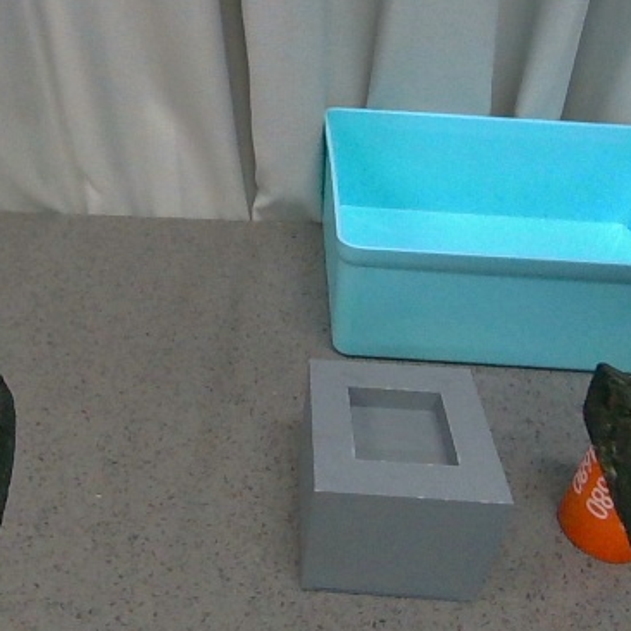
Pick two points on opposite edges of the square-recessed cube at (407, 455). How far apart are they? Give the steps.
Real size ≈ 11.7 cm
Opposite edges: (398, 593), (413, 366)
Size in pixels = sqrt((413 - 398)^2 + (593 - 366)^2) = 227 px
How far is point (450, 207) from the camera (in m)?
0.674
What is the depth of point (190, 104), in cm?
61.1
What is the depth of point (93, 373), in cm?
48.9
